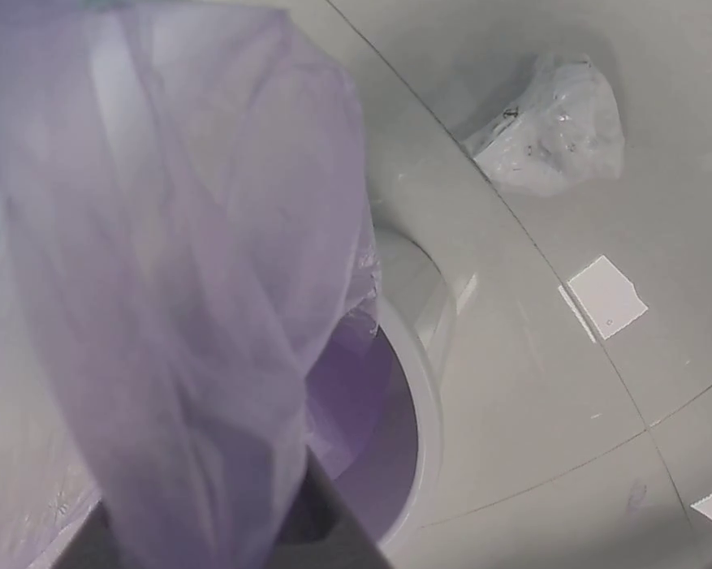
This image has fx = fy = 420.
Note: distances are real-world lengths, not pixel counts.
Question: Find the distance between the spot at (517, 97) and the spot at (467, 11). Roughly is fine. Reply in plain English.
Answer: From the spot at (517, 97) to the spot at (467, 11) it is 10cm.

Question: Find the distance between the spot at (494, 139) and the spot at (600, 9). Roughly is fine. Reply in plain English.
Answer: From the spot at (494, 139) to the spot at (600, 9) it is 15cm.

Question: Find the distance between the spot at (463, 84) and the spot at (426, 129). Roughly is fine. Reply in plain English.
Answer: From the spot at (463, 84) to the spot at (426, 129) it is 5cm.

